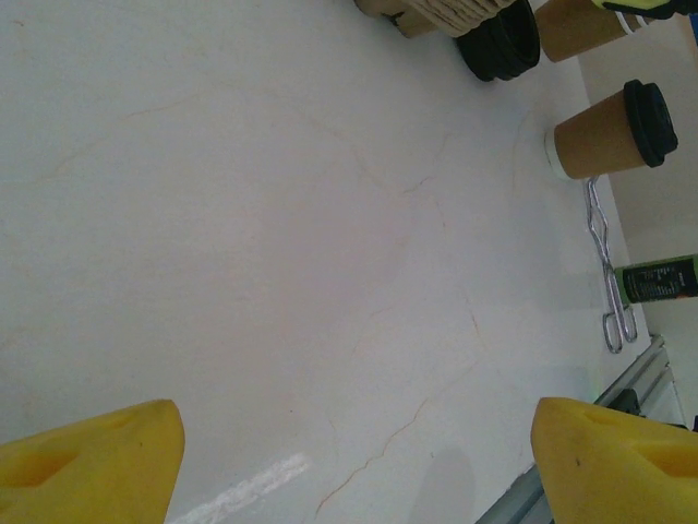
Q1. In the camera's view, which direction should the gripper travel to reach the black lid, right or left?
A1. right

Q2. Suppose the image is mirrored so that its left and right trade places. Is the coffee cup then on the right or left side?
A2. left

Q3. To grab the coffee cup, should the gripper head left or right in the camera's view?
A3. right

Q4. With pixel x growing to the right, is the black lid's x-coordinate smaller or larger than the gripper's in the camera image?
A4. larger

